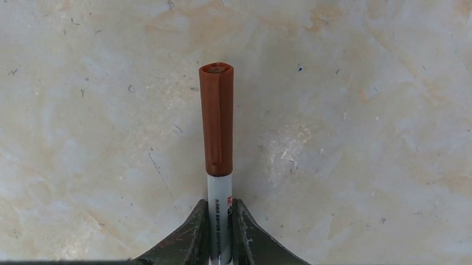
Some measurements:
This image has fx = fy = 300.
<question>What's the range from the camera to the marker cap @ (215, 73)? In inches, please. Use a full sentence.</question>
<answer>The marker cap @ (215, 73) is at a depth of 4.0 in.</answer>
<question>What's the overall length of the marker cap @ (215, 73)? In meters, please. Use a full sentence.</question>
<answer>Along its longest axis, the marker cap @ (215, 73) measures 0.043 m.</answer>
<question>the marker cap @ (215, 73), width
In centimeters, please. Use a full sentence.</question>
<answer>The marker cap @ (215, 73) is roughly 1.1 cm across.</answer>
